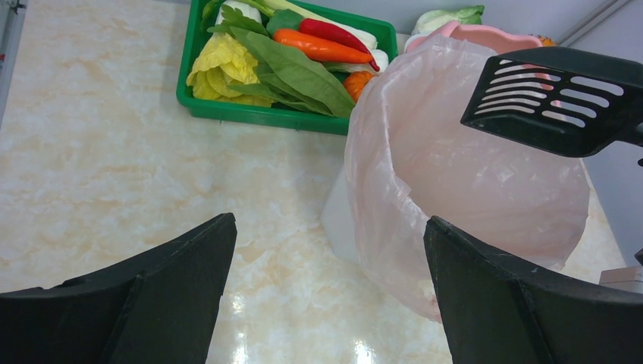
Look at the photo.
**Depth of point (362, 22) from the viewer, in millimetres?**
628 mm.

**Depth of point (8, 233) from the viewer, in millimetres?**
402 mm.

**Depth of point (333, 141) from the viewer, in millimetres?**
584 mm.

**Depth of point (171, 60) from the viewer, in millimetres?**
547 mm.

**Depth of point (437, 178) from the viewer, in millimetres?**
407 mm.

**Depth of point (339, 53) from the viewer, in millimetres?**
542 mm.

